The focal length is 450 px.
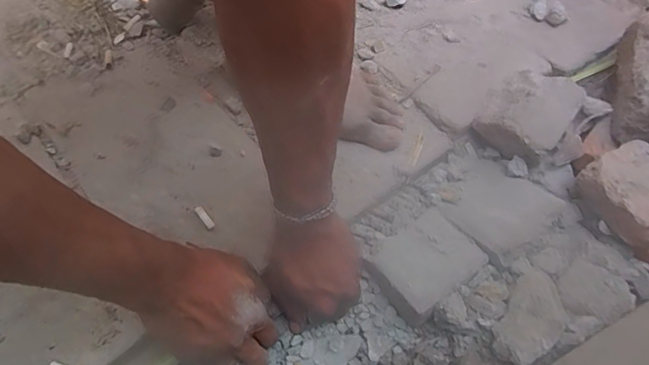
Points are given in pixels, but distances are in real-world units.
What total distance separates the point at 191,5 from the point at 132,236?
0.39 metres

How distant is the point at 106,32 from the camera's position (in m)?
0.64

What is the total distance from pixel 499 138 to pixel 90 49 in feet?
1.81

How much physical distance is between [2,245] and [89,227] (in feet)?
0.16

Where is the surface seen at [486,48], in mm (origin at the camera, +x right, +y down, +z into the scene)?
(220, -183, 614)

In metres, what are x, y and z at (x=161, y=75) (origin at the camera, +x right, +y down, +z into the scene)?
(-0.216, -0.141, 0.598)

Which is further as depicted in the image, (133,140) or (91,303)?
(133,140)

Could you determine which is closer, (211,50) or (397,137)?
(397,137)

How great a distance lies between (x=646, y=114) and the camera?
0.48 meters

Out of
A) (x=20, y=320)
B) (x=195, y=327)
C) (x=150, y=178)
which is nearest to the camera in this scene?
(x=195, y=327)

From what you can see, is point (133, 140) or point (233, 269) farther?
point (133, 140)

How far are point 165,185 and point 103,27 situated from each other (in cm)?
30.2

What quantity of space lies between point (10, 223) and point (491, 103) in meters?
0.49

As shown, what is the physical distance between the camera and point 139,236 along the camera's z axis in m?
0.33

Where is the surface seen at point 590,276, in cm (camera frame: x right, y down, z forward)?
(27.0, 9.6, 45.8)

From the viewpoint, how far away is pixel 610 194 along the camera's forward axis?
45.8 centimetres

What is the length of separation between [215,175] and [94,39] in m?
0.30

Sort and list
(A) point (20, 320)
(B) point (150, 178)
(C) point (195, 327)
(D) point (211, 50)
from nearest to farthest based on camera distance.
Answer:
(C) point (195, 327), (A) point (20, 320), (B) point (150, 178), (D) point (211, 50)

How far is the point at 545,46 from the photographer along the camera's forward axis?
623 millimetres

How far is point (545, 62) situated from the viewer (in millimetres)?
605

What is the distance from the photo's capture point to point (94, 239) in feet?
0.94

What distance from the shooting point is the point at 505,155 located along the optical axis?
1.787 ft

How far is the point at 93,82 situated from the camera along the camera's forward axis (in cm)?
59.0
